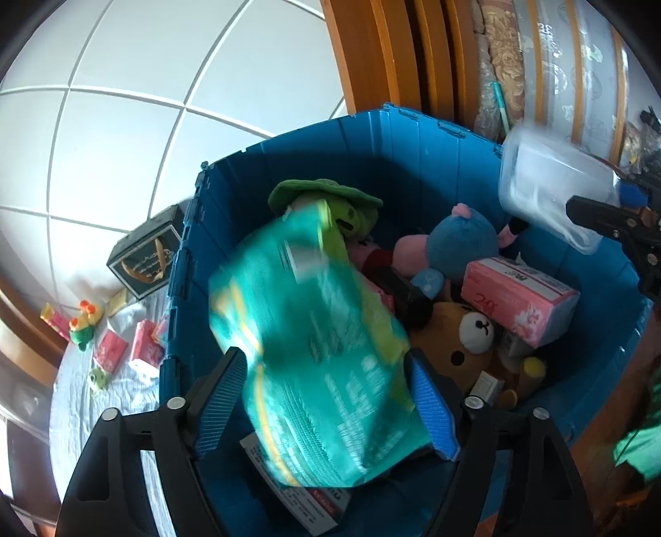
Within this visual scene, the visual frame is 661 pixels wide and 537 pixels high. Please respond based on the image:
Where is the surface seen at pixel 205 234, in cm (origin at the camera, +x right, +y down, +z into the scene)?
(-13.5, -5.3, 25.9)

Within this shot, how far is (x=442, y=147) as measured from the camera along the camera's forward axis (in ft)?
1.062

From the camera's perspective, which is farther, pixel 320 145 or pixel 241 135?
pixel 241 135

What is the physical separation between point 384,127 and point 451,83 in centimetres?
40.2

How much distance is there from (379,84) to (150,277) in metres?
0.854

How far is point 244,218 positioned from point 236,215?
0.040 m

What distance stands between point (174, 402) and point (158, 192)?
29.84 inches

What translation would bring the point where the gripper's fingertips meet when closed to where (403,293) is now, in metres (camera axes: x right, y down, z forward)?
(0.084, -0.022, 0.135)

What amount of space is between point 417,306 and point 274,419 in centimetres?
18.8

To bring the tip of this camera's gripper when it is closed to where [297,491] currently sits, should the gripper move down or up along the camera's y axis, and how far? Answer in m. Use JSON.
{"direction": "down", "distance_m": 0.091}

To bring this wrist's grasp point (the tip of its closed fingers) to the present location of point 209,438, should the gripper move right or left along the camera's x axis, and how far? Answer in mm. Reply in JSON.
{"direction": "left", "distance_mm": 39}

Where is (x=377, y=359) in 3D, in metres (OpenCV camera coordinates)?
(0.021, 0.031, 0.098)

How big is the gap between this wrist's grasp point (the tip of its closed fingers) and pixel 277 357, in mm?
33

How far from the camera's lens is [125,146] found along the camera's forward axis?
0.465 m

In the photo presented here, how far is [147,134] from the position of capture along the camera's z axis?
478 millimetres

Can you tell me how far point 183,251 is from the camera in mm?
207

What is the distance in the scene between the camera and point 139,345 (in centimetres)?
43.4

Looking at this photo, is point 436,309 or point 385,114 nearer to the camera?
point 436,309

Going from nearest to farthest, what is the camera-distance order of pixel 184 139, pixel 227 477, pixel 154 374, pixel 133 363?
pixel 227 477 < pixel 133 363 < pixel 154 374 < pixel 184 139

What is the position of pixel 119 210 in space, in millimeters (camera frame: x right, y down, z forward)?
(-631, -220, 567)

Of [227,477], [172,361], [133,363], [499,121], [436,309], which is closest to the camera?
[227,477]

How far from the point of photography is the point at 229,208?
39.9cm

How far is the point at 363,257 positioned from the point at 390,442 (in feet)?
1.271

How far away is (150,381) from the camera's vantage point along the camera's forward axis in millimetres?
462

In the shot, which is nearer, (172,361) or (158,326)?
(172,361)

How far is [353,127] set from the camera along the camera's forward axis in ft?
1.472

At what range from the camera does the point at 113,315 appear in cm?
64.9
